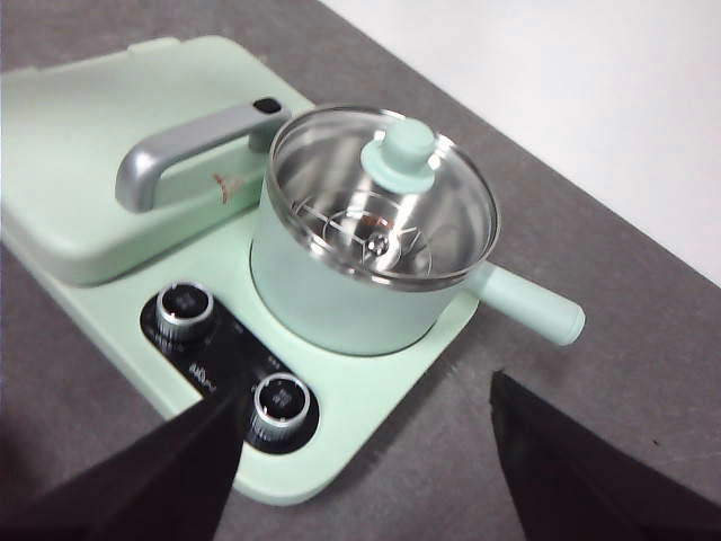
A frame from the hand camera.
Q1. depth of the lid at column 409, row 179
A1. The camera is 31 cm from the lid at column 409, row 179.

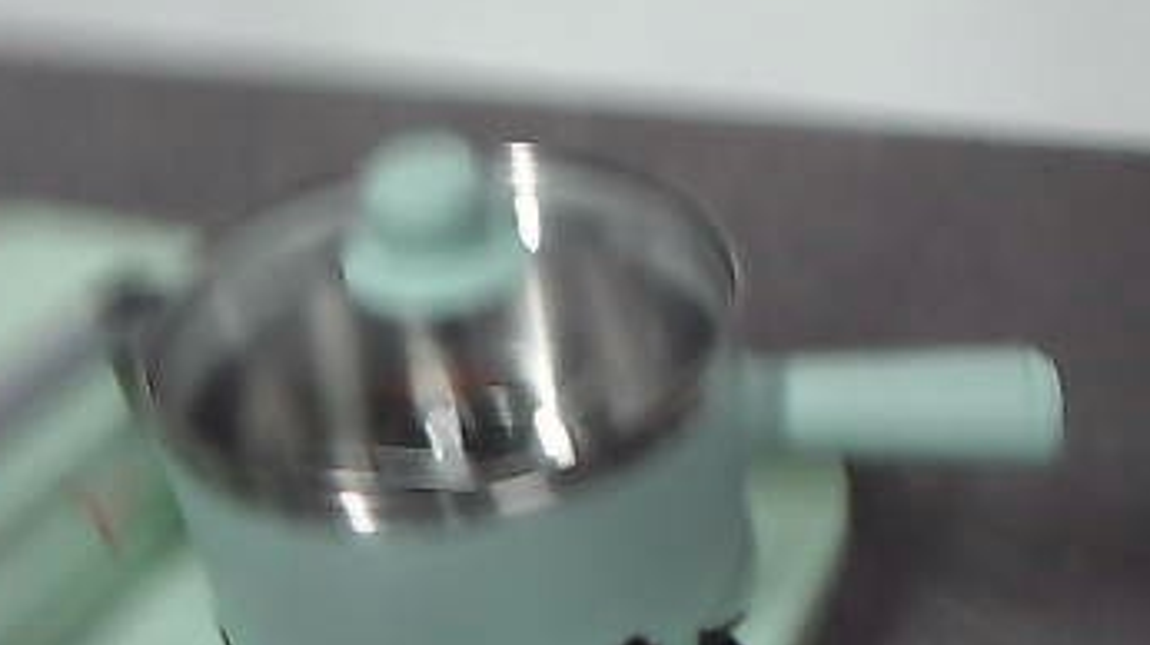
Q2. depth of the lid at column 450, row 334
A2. The camera is 38 cm from the lid at column 450, row 334.

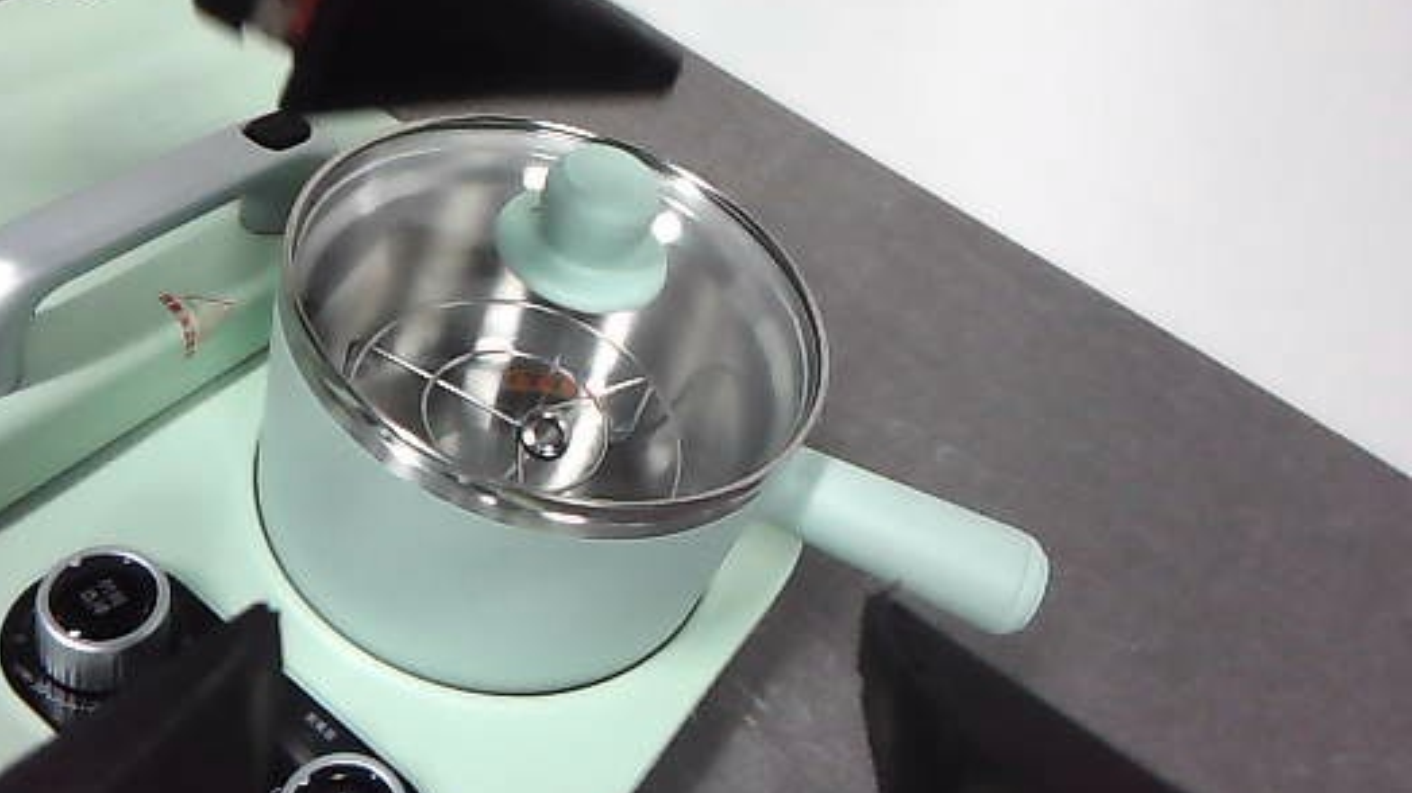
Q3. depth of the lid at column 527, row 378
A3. The camera is 40 cm from the lid at column 527, row 378.

